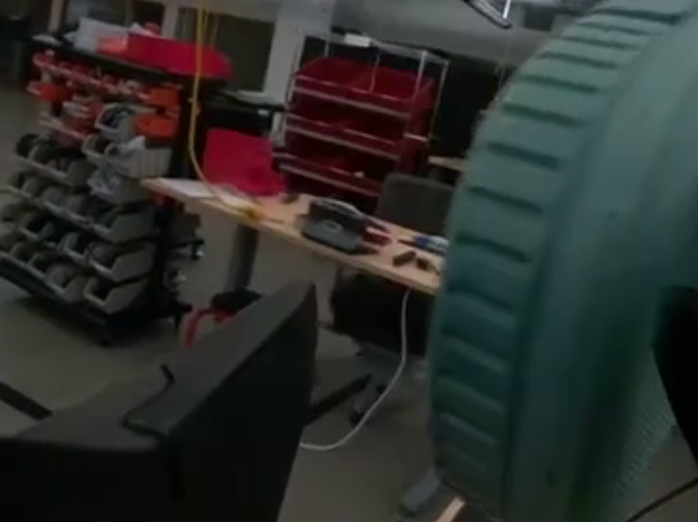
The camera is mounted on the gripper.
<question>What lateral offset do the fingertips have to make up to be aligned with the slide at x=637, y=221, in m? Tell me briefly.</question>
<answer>Something like 0.021 meters to the right.</answer>
